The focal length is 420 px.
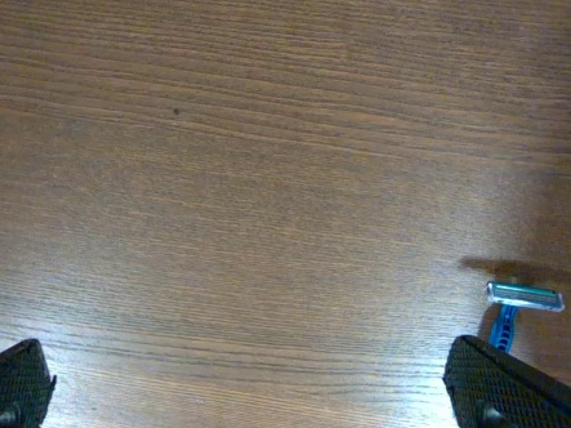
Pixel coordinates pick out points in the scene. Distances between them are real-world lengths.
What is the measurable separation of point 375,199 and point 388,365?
0.378 ft

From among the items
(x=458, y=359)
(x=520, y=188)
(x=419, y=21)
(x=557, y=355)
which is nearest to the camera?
(x=458, y=359)

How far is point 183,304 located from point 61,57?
0.176 metres

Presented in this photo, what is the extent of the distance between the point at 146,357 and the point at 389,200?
19.9 centimetres

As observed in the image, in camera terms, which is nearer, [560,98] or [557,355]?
[560,98]

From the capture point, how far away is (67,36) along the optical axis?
24.3cm

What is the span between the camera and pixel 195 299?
0.920 feet

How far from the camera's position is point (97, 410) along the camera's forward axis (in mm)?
302

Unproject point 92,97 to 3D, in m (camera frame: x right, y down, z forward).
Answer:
(-0.121, -0.073, 0.251)

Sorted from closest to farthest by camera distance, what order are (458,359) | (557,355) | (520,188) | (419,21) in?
1. (458,359)
2. (419,21)
3. (520,188)
4. (557,355)

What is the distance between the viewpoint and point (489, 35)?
242mm

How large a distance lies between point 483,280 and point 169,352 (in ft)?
0.705

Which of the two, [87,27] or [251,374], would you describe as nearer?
[87,27]

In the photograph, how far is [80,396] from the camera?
0.982 feet

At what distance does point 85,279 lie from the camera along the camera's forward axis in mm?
278

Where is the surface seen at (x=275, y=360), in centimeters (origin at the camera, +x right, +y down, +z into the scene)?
(-0.8, 10.1, 29.0)

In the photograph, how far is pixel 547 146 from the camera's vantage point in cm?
25.5

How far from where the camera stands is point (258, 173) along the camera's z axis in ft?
0.856

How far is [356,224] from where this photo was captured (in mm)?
267

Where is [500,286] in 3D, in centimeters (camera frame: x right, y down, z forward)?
(12.8, 4.3, 25.9)

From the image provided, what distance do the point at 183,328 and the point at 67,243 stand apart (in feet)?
0.322

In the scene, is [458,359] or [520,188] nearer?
[458,359]

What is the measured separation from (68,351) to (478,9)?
1.127 feet
